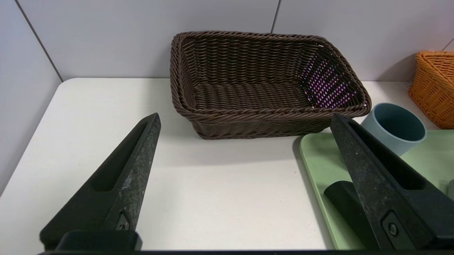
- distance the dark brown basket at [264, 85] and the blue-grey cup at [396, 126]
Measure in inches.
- ~9.4in
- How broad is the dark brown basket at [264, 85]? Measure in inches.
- ~7.4in
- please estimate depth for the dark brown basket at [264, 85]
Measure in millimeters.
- ~475mm
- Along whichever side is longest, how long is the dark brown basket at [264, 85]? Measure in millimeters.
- ~296mm
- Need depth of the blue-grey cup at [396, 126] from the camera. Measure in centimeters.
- ~34.2cm
